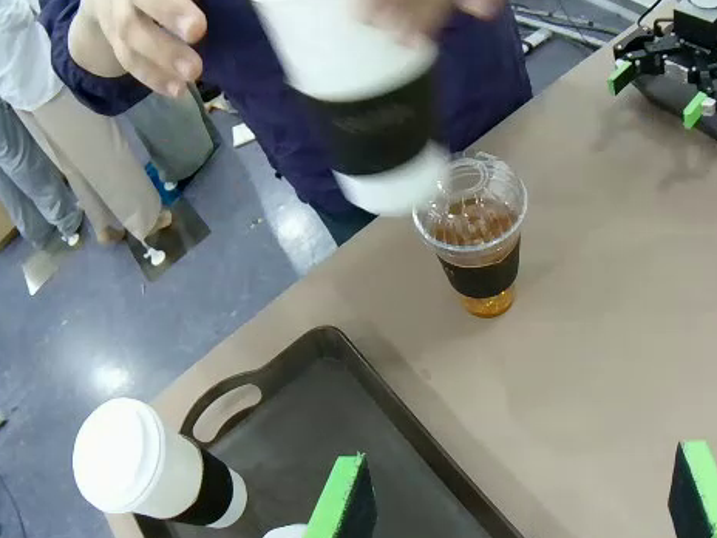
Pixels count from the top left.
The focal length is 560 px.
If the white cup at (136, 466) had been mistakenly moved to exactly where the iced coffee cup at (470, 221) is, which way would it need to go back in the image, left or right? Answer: left
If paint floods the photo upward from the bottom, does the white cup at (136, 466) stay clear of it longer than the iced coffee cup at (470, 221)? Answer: no
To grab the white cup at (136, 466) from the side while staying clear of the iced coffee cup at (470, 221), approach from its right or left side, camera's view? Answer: left
